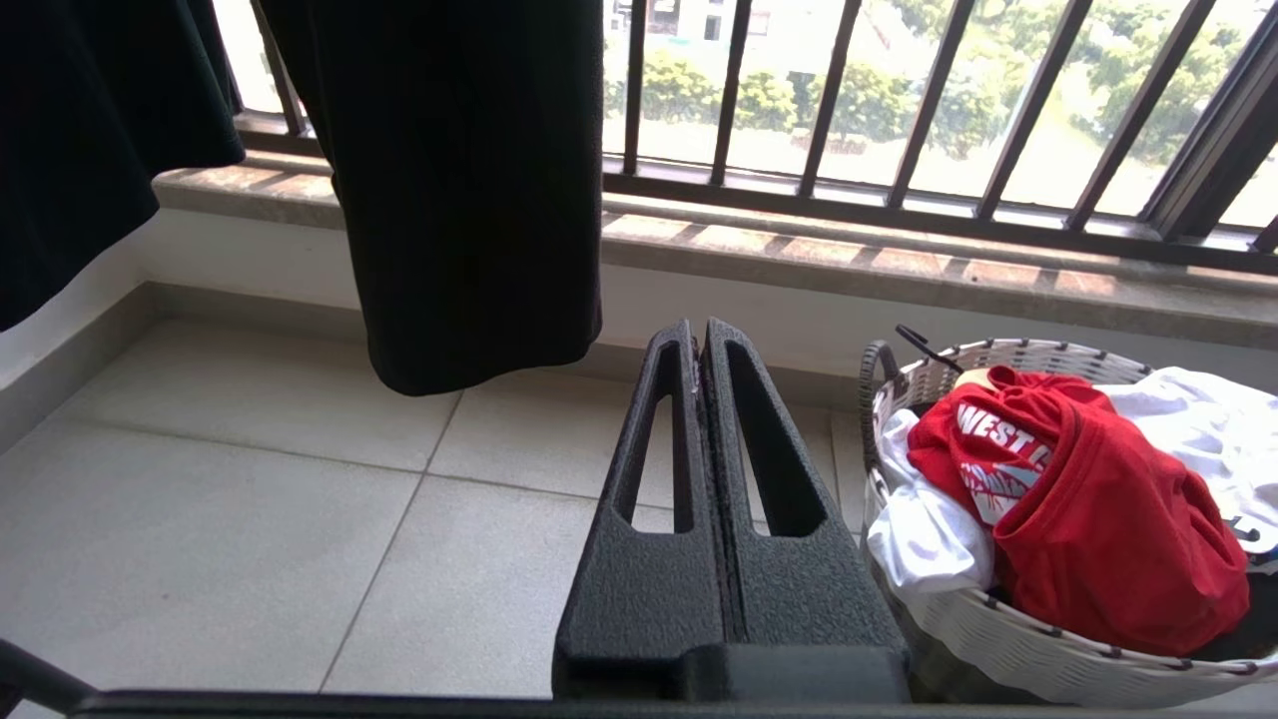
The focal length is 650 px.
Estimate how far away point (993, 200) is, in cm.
88.2
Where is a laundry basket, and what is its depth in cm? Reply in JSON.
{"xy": [991, 655], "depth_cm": 51.6}
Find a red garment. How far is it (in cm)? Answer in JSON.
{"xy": [1120, 565], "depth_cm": 44.1}
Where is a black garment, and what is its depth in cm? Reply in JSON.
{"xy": [450, 88], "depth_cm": 28.1}
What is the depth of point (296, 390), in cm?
100.7
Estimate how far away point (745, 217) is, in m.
0.932
